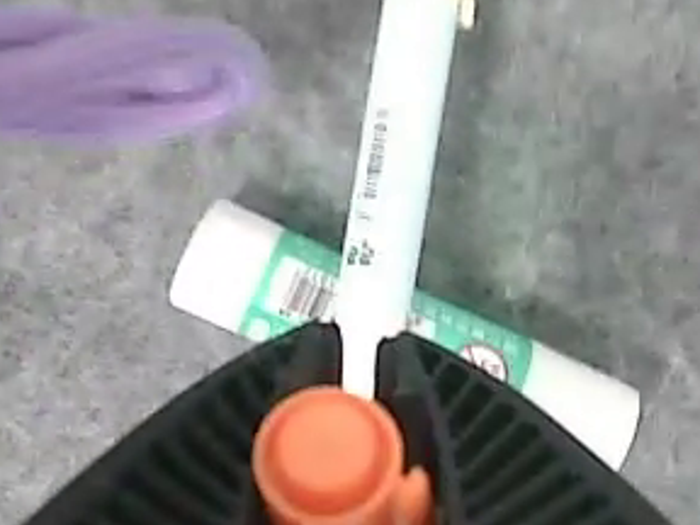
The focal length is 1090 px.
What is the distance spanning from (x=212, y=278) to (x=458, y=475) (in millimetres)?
86

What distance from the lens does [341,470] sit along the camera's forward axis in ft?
0.334

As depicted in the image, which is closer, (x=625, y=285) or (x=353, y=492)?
(x=353, y=492)

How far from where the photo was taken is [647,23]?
18.6 cm

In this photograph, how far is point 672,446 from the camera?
20.0 centimetres

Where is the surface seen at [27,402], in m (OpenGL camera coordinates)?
(-0.058, -0.025, -0.207)

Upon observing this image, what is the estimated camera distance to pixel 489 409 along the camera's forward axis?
0.375 ft

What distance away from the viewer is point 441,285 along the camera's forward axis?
19.7cm

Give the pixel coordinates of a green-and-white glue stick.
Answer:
(421, 329)

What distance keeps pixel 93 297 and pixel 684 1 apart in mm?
117

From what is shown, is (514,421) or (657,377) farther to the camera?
(657,377)

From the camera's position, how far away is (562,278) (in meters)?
0.195

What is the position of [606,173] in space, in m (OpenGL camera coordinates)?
(0.046, 0.016, -0.191)

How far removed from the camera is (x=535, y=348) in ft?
0.610

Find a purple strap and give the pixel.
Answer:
(49, 74)

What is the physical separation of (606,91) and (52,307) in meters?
0.106

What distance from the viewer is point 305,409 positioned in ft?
0.343

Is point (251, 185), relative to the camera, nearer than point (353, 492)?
No

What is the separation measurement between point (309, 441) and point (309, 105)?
100 millimetres
